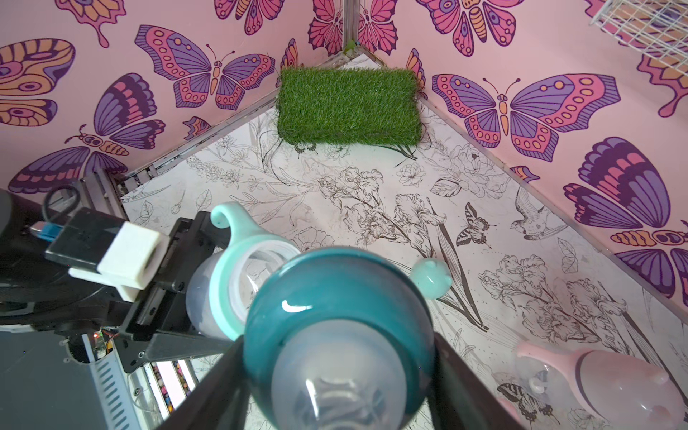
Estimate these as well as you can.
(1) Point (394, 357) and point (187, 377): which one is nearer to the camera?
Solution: Point (394, 357).
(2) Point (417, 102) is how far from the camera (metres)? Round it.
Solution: 0.58m or so.
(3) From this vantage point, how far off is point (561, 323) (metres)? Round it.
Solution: About 0.42m from the camera.
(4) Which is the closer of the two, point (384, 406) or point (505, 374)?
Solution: Going with point (384, 406).
